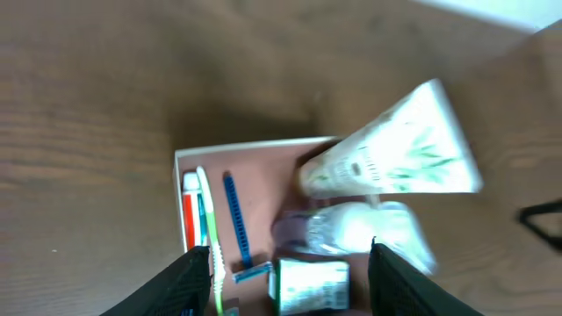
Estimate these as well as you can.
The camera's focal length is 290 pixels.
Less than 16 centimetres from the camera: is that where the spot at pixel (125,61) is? No.
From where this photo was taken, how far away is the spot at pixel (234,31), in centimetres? Roughly 39 centimetres.
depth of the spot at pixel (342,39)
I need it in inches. Roughly 18 inches.
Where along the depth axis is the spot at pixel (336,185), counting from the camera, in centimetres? Roughly 28 centimetres.
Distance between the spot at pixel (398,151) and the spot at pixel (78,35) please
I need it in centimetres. Roughly 36 centimetres.
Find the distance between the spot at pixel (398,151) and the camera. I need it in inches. Roughly 9 inches.
